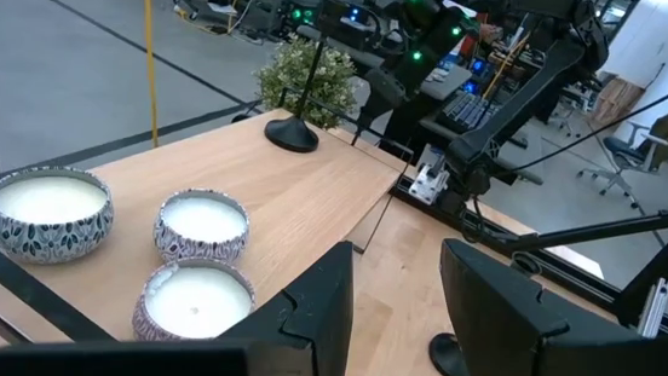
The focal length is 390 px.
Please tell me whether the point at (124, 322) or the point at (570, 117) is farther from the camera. The point at (570, 117)
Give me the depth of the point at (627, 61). ~4.21 m
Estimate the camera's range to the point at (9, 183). ~0.24 m
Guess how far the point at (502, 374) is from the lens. ~0.07 m
